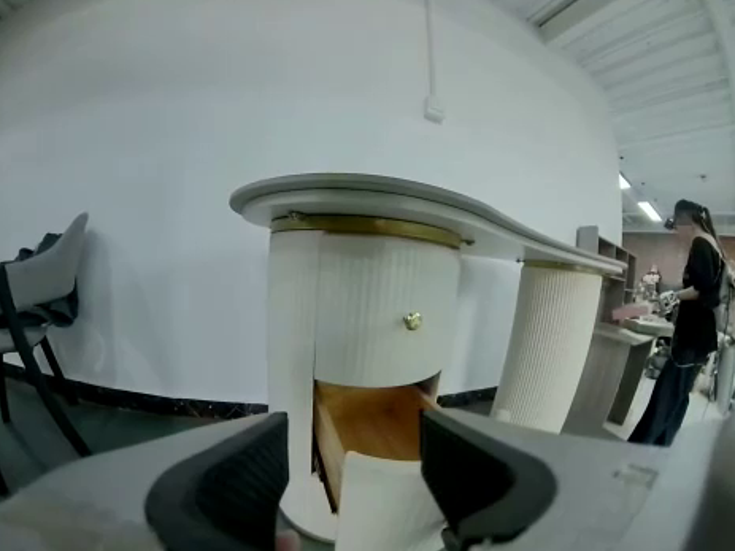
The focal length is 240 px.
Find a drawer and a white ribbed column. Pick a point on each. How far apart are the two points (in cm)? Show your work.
Drawer: at (370, 280), depth: about 32.2 cm
White ribbed column: at (557, 299), depth: about 58.8 cm
Difference across the image: about 60.0 cm
Depth difference = 58.8 - 32.2 = 26.6 cm
Straight-line distance = sqrt(difference across the image^2 + depth difference^2) = sqrt(60.0^2 + 26.6^2) = 65.6 cm
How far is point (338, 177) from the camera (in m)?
0.228
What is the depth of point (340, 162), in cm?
78.2
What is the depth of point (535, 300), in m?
0.647
